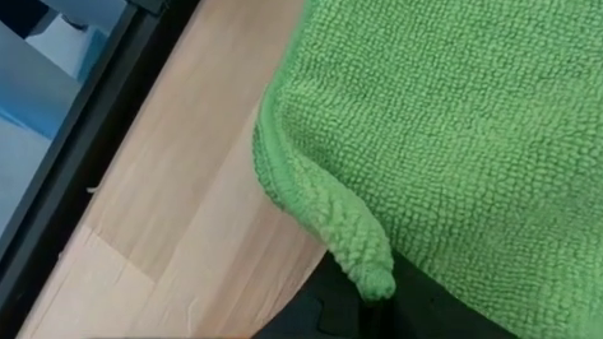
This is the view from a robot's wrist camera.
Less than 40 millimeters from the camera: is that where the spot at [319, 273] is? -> No.
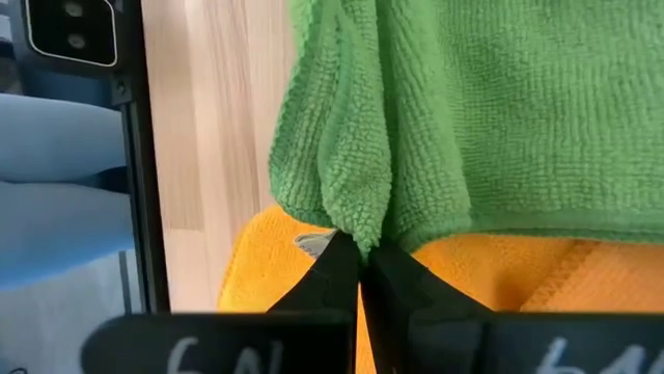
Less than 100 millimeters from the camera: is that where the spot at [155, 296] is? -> No.
